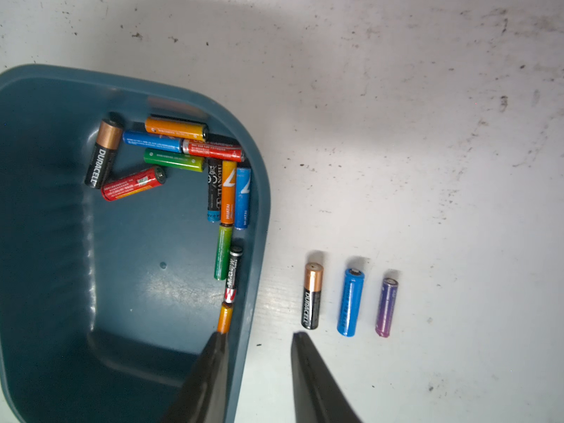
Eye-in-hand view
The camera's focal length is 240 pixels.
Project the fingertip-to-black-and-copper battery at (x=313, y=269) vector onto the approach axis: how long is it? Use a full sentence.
Only counting the approach direction, the black-and-copper battery at (x=313, y=269) is forward of the fingertip plane by 7.7 cm.

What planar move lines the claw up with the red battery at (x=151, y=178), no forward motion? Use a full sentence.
To center the red battery at (x=151, y=178) on the tool axis, the gripper moves 7.4 cm to the left and 3.1 cm up.

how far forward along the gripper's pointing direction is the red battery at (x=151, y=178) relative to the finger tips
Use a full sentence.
For the fingertips to be even with the red battery at (x=151, y=178), the arm must advance 9.8 cm.

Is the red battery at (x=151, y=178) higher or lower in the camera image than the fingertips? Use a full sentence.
In the camera image, the red battery at (x=151, y=178) appears higher than the fingertips.

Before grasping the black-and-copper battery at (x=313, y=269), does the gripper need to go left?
no

